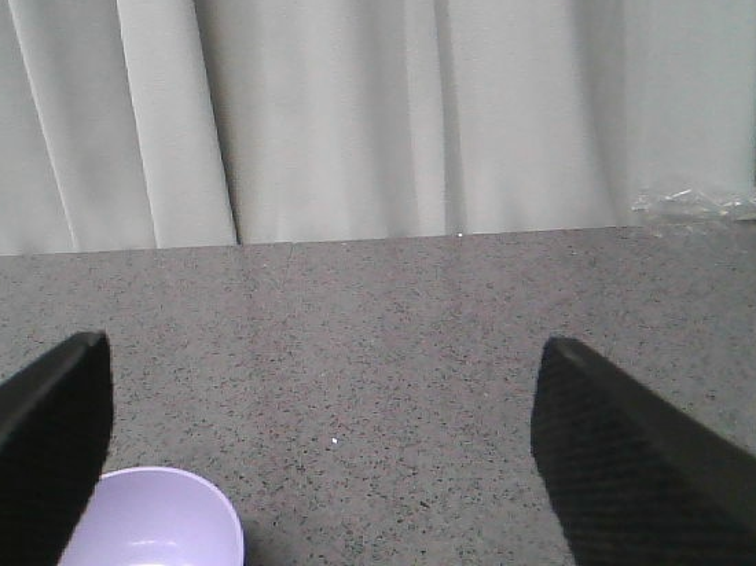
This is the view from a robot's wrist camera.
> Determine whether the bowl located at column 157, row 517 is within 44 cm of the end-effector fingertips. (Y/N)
Y
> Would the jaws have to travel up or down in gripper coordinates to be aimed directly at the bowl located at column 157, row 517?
down
